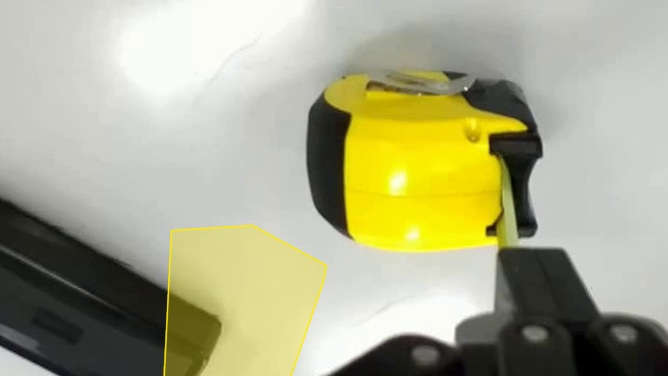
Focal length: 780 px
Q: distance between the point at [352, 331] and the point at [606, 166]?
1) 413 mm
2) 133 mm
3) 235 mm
2)
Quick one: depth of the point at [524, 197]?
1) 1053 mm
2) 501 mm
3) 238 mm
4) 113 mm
3)
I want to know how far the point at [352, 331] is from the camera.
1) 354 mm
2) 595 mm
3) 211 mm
1)
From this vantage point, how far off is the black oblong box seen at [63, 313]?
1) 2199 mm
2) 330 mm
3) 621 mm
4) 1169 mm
2)
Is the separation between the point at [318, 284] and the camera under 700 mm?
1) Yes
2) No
1)
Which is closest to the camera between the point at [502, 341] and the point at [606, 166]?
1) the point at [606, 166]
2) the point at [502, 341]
2)
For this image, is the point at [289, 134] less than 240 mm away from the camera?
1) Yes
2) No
2)
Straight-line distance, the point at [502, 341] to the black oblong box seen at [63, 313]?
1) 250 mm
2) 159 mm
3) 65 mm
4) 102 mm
1)
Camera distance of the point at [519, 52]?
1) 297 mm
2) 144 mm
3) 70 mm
1)
